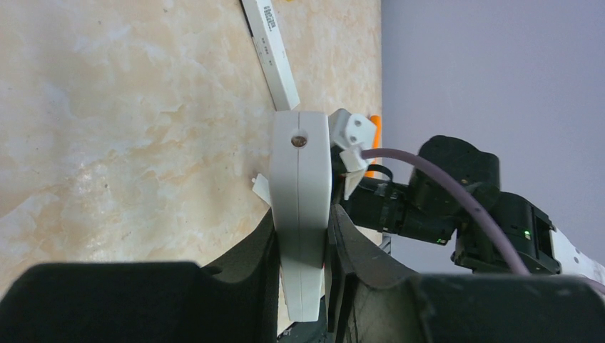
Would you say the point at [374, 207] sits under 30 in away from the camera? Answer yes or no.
Yes
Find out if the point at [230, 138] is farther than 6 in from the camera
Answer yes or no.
Yes
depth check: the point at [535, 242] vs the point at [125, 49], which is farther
The point at [535, 242]
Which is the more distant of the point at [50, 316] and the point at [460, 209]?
The point at [460, 209]
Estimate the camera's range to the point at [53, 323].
1.1 in
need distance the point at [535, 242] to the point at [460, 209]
3.3 in
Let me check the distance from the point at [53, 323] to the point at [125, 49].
10.9 in
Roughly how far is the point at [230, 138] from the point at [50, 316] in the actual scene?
13.1 in
